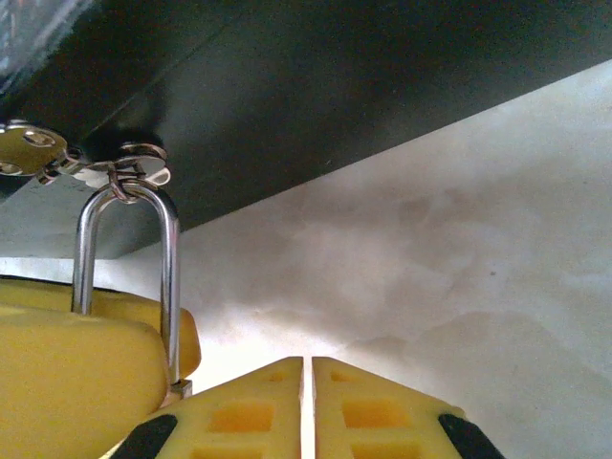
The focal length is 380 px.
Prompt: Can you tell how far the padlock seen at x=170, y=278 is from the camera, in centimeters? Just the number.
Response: 8.5

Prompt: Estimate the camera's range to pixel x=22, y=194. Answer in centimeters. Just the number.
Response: 10.0

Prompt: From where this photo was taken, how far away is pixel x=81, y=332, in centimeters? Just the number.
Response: 6.1

